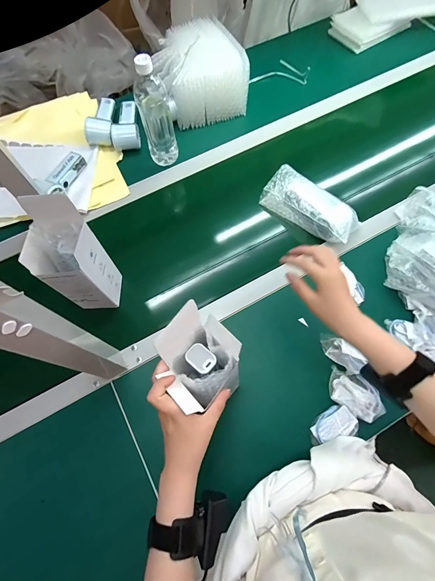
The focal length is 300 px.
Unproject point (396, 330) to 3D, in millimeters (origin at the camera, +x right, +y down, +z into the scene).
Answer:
(333, 74, 562)

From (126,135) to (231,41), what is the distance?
32.2 centimetres

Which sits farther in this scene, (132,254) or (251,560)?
(132,254)

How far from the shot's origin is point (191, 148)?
799mm

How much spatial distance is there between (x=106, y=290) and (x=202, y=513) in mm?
374

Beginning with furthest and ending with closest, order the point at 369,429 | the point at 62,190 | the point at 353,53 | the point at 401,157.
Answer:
the point at 353,53, the point at 401,157, the point at 62,190, the point at 369,429

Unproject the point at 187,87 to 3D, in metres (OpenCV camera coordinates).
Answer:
(-0.066, -0.449, 0.671)

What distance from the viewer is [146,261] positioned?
936 millimetres

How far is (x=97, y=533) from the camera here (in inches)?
20.16

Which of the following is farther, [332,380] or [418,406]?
[332,380]

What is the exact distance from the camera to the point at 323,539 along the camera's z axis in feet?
0.907

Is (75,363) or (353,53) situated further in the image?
(353,53)

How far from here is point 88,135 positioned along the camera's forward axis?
71.0 cm

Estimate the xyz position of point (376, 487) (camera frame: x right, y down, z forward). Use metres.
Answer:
(0.199, 0.246, 0.377)

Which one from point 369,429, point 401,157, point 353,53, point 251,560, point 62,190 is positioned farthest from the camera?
point 353,53

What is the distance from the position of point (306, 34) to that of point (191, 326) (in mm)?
1017

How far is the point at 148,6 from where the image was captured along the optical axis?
132.1cm

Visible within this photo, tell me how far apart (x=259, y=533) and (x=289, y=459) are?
19.1 centimetres

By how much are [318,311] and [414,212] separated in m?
0.366

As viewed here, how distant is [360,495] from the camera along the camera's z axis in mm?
367

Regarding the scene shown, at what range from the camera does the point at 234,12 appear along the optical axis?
1.279 metres

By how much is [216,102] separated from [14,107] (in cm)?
118.3

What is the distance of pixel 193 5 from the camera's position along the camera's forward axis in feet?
4.401
